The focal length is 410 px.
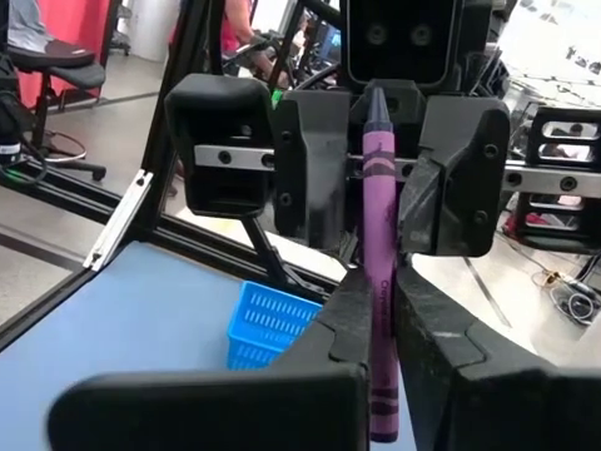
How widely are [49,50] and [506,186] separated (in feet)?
8.02

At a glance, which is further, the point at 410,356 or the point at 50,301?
the point at 50,301

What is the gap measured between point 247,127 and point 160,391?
161 mm

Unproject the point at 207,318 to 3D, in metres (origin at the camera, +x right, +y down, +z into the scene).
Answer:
(-0.119, 0.120, 0.544)

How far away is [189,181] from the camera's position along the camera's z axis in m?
0.20

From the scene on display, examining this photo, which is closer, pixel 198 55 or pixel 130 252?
pixel 198 55

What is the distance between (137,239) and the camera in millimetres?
638

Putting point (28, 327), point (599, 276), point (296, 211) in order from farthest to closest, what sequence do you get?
point (599, 276)
point (28, 327)
point (296, 211)

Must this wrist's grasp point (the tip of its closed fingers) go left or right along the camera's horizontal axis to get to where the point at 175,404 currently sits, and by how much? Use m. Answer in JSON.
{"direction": "left", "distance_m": 0.032}

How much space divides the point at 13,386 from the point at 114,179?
2220 mm

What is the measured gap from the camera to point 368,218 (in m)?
0.11

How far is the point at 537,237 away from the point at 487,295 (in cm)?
351.0

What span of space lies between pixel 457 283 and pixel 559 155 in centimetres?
334.1

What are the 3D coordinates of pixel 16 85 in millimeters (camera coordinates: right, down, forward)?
(-389, -193, 602)

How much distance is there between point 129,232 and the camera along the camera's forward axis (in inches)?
24.70

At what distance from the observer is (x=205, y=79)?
0.631 ft

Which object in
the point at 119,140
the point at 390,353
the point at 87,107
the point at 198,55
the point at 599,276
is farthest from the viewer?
the point at 599,276

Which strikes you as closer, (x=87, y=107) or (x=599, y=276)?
(x=87, y=107)

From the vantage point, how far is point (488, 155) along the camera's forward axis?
145mm

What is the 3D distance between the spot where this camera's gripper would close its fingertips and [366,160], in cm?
3.6

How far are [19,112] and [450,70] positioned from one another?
2.084 ft

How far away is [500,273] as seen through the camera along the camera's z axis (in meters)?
3.85

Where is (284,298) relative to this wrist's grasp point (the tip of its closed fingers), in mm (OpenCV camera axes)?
(-40, 78, 442)

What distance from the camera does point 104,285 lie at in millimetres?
535

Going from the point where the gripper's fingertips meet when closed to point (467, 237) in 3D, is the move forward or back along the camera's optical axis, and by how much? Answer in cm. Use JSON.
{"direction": "forward", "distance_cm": 4.6}

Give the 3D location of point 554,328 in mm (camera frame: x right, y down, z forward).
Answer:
(2049, 836, 3146)

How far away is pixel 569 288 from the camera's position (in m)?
3.77
